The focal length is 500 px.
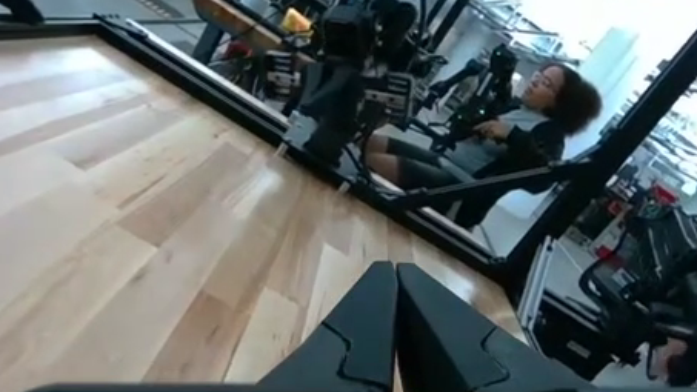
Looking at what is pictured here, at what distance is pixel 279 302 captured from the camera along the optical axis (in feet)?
1.319

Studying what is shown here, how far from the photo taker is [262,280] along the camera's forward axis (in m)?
0.413

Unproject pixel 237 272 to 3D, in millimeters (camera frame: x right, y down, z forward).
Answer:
(-89, 62, 403)

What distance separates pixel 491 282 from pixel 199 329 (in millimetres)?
544

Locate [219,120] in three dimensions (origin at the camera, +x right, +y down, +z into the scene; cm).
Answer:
(-17.2, -10.0, 66.7)

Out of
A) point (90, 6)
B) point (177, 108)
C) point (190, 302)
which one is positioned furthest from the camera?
point (90, 6)

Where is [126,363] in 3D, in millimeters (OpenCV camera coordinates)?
(-123, 93, 275)

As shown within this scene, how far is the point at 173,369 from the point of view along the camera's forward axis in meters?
0.290

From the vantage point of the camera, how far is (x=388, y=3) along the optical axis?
0.565m

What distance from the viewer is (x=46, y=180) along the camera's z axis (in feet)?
1.191

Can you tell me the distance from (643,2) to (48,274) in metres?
5.566

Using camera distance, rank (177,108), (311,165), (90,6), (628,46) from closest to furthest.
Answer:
(177,108), (311,165), (90,6), (628,46)

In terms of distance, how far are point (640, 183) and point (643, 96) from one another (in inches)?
174.74

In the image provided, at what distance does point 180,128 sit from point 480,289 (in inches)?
17.75

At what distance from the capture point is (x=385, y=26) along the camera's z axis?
572 mm

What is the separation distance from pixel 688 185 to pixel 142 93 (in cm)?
494.3

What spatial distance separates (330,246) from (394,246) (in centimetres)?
13.7

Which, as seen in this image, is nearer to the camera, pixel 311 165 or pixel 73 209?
pixel 73 209

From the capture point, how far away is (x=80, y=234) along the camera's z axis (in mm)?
339

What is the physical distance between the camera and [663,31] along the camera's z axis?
4566 mm

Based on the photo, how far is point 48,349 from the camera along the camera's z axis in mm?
256

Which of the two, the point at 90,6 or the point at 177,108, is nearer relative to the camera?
the point at 177,108

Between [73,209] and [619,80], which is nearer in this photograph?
[73,209]
